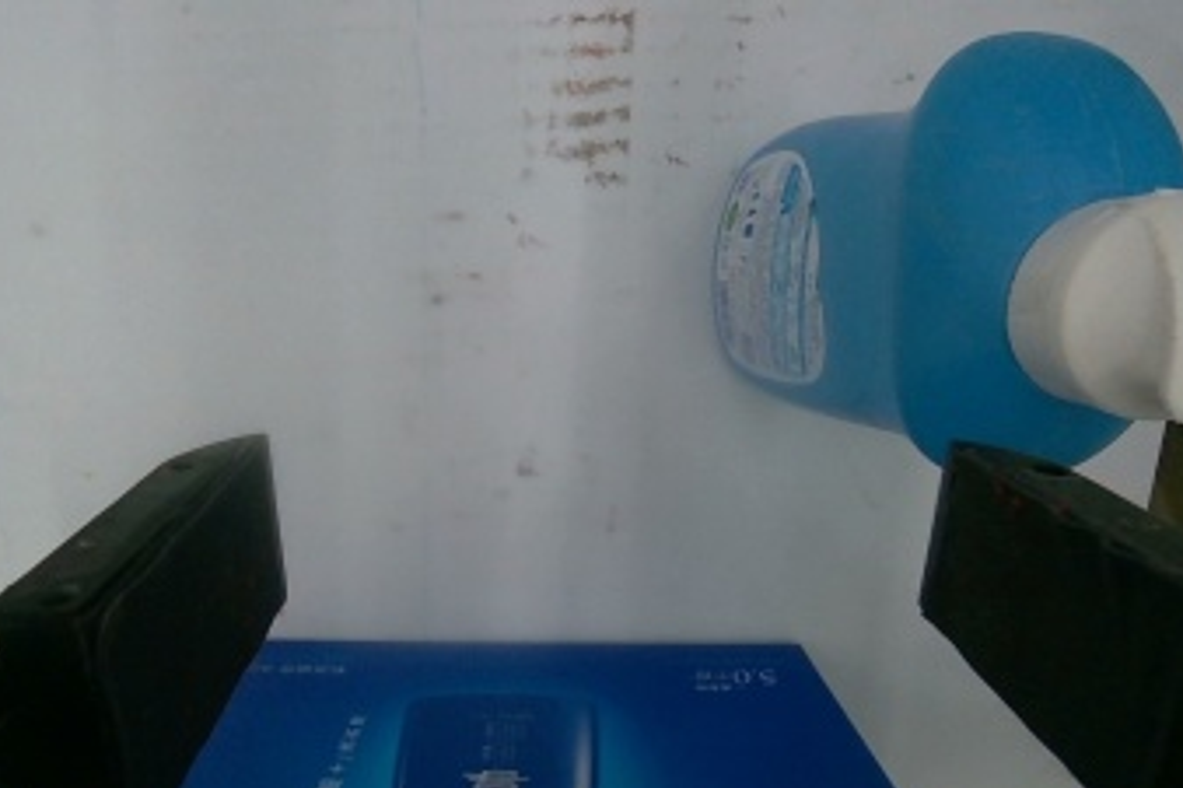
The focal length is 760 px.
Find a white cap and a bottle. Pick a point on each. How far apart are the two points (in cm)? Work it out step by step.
White cap: at (1139, 278), depth ≈ 10.4 cm
Bottle: at (985, 281), depth ≈ 12.6 cm
Gap across the image ≈ 0.9 cm
Depth gap = 12.6 - 10.4 = 2.2 cm
Total distance = √(gap across the image² + depth gap²) = √(0.9² + 2.2²) = 2.4 cm
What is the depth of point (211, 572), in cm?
7.9
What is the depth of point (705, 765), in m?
0.24
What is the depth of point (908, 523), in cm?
31.3
